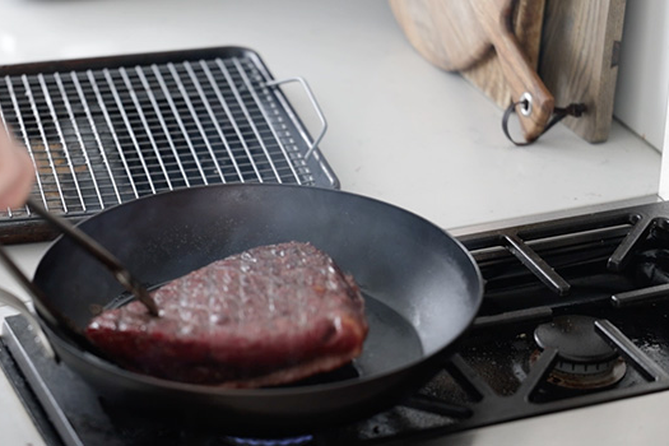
The actual length of the steak at (241, 321) is close to 7 in.
Between the cast iron skillet at (247, 219) and the gas burner at (579, 354), the distance is 10 in.
To grasp the gas burner at (579, 354), the gripper must open about 3 in.
